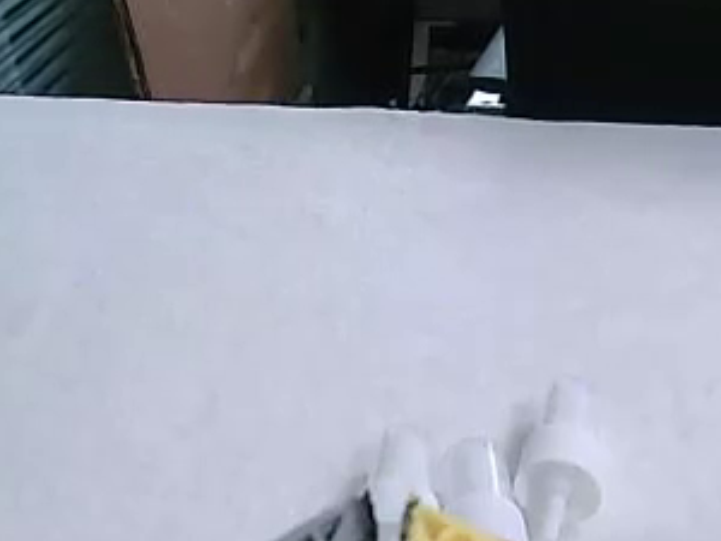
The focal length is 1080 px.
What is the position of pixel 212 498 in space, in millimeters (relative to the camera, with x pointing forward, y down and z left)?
(318, 66, 43)

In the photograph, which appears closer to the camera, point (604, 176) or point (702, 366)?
point (702, 366)

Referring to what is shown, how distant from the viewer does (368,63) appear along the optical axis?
2.00 meters

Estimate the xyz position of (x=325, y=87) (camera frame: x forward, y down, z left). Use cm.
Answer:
(182.0, -30.3, 5.7)

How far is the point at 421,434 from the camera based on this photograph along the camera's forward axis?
332mm

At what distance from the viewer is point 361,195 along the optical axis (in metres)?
0.45

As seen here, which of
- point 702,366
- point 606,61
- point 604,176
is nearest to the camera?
point 702,366

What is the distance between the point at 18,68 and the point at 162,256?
0.80m

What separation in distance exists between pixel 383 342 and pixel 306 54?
1.42 metres

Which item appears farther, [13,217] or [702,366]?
[13,217]

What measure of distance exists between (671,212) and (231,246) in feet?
0.57

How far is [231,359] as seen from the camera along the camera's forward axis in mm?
370

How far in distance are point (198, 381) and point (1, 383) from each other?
6.6 cm

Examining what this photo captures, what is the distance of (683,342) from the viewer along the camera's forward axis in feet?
1.16

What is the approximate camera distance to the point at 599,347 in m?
0.36

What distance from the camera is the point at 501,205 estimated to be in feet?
1.43

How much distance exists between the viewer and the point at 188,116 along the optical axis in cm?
52.4

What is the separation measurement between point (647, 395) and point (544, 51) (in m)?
0.40

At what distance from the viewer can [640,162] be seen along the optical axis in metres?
0.45

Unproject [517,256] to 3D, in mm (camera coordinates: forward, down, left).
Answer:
(405, -5, -59)

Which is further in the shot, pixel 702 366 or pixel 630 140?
pixel 630 140

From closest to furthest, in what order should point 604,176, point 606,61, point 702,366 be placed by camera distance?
point 702,366 → point 604,176 → point 606,61

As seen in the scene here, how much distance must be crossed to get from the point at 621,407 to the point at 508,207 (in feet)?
0.41
